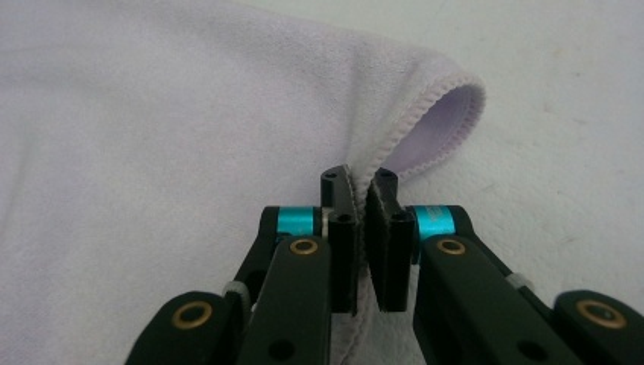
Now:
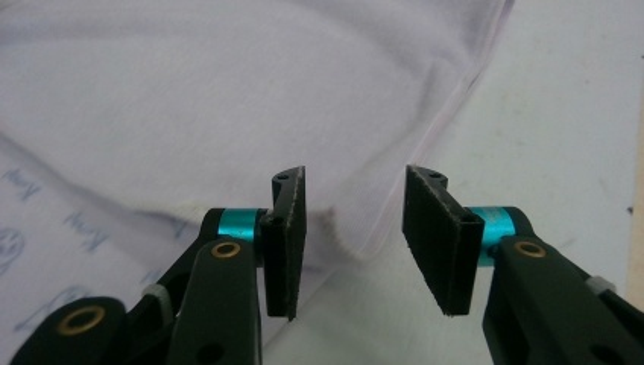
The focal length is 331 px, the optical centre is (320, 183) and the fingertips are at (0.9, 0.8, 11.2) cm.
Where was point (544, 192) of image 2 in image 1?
[617, 197]
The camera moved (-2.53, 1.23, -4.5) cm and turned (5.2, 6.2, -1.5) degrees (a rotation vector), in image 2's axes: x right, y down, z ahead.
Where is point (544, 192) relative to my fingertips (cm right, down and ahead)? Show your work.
Match in image 1: (617, 197)
Lens distortion: small
Without the rotation = (617, 197) rotated by (-5.2, -6.2, 1.5) degrees = (559, 232)
Parallax in y = 232 - 192 = 40 px
Pixels from centre = 232 - 183 = 49 px
Depth = (focal length * move down - pixels from centre * move ahead) / parallax = (331 * 1.23 - 49 * (-4.5)) / 40 = (407.13 - (-220.5)) / 40 = 627.63 / 40 = 15.7 cm
Right of the camera = (x - centre x) * depth / focal length = (544 - 320) * 15.7 / 331 = 10.6 cm
Down from the camera = (y - centre y) * depth / focal length = (192 - 183) * 15.7 / 331 = 0.4 cm
From the fingertips = (right, down, depth) - fingertips = (10.6, 0.4, 15.7) - (0.9, 0.8, 11.2) = (9.7, -0.4, 4.5) cm
Would closing now pinch that exact spot? no
